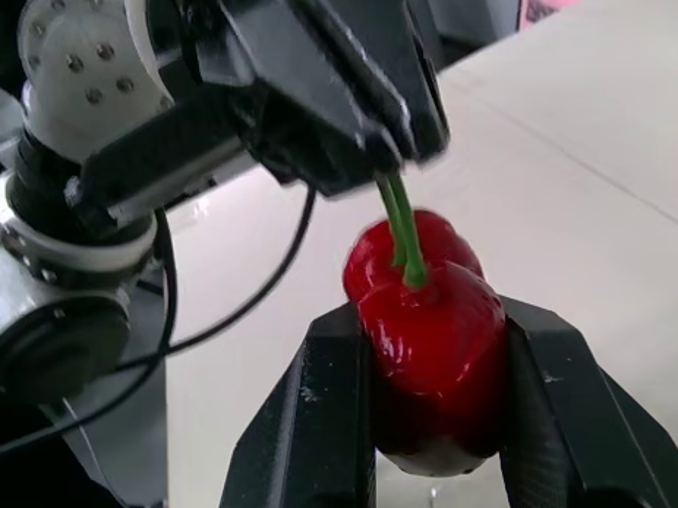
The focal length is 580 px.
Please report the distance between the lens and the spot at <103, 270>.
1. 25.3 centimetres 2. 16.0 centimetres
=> 1. 25.3 centimetres
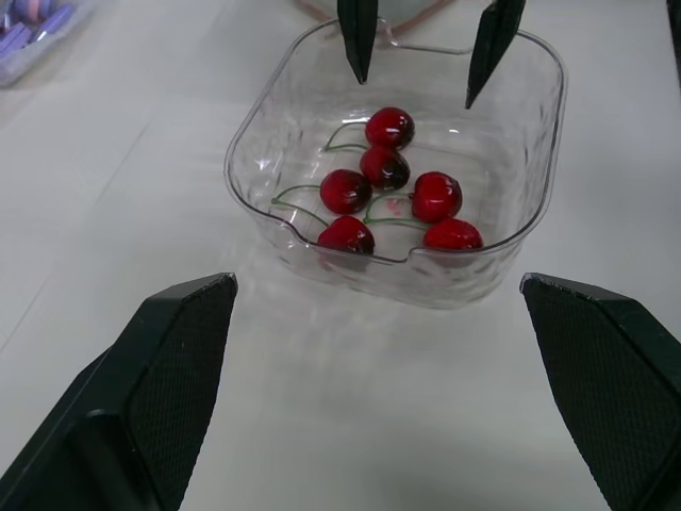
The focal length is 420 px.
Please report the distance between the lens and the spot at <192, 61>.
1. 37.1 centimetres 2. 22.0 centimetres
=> 1. 37.1 centimetres
